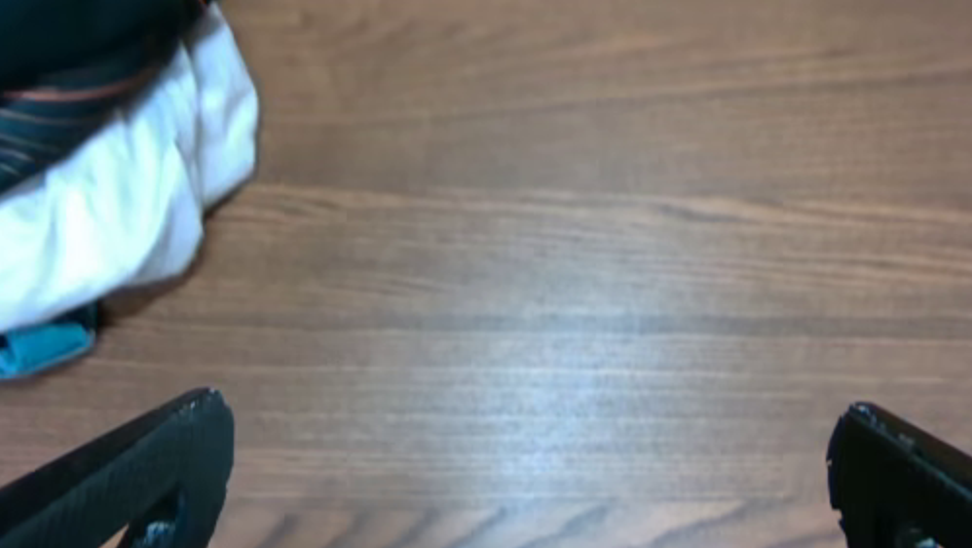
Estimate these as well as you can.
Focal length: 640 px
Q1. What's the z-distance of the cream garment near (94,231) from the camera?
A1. 262 millimeters.

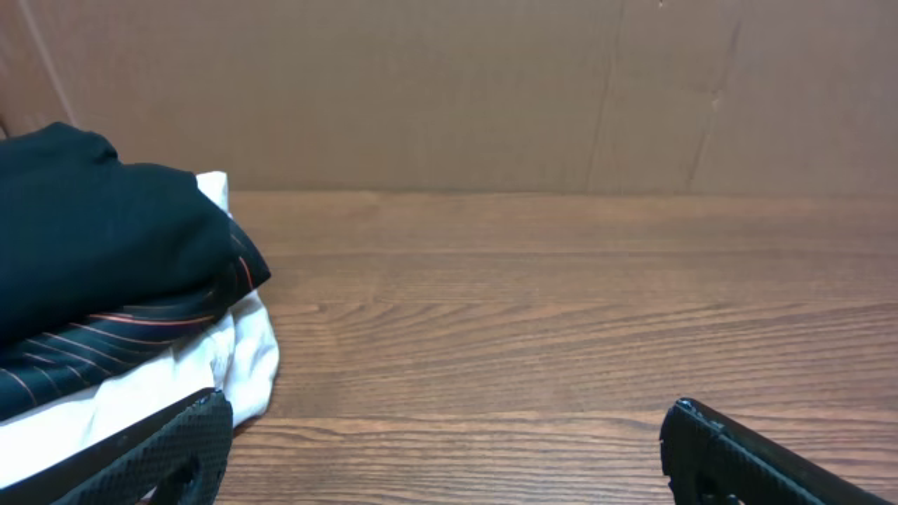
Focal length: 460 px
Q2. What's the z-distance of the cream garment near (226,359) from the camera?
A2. 278 millimeters.

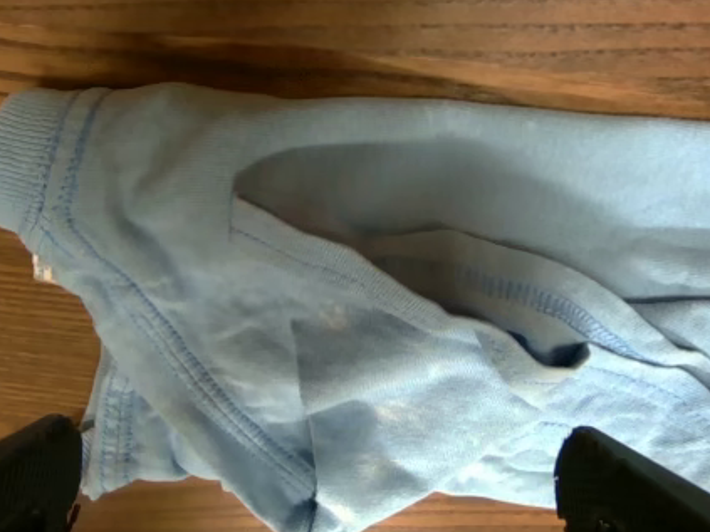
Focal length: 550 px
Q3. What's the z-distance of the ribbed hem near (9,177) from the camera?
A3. 147 millimeters.

